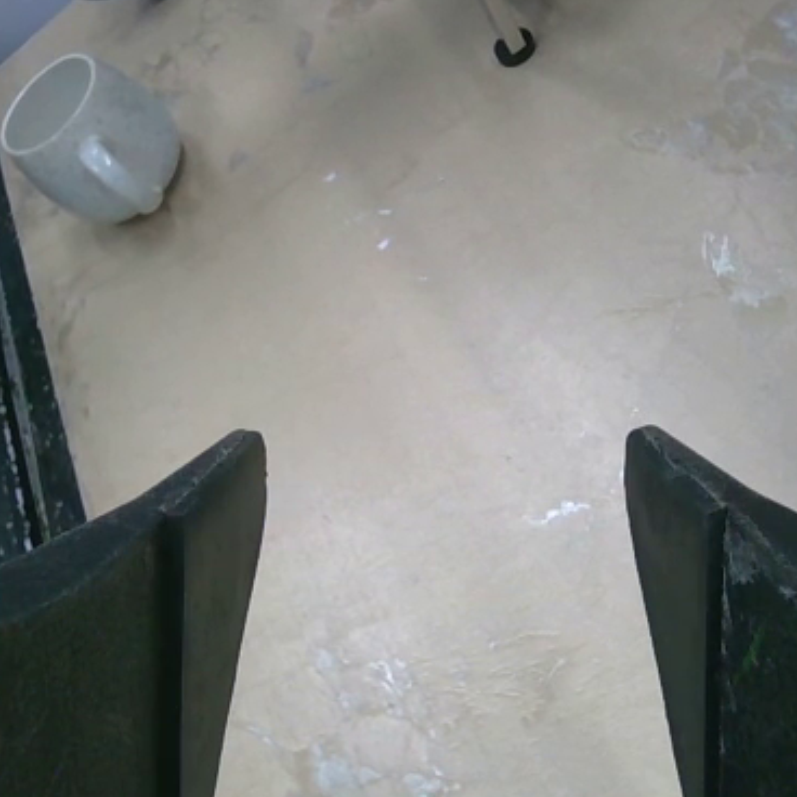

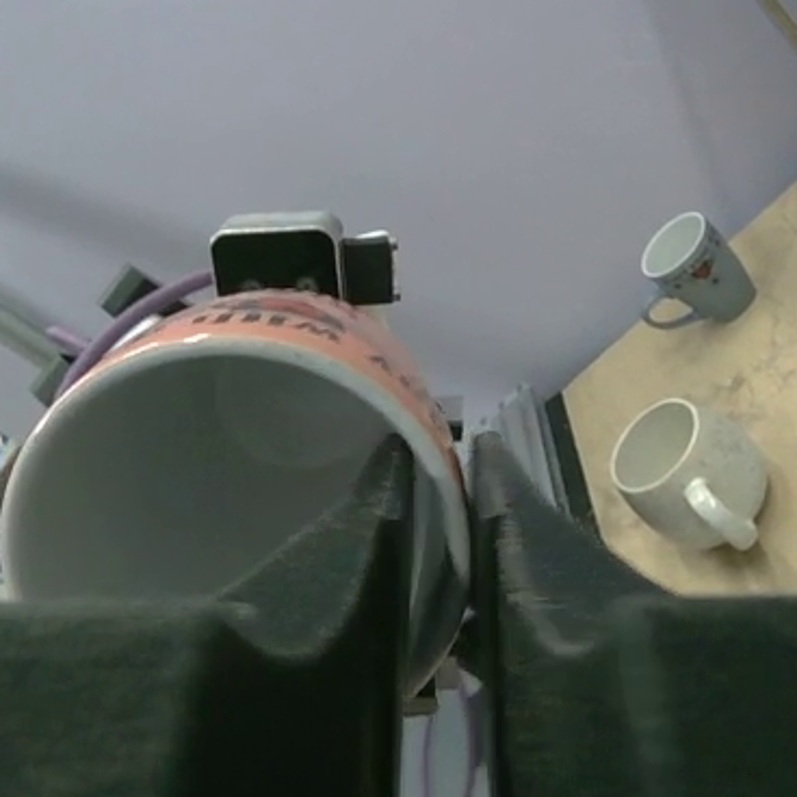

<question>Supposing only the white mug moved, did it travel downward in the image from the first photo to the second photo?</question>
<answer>Yes.</answer>
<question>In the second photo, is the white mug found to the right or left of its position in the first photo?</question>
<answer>Right.</answer>
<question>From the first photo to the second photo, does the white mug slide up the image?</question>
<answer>No.</answer>
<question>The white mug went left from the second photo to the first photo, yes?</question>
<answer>Yes.</answer>
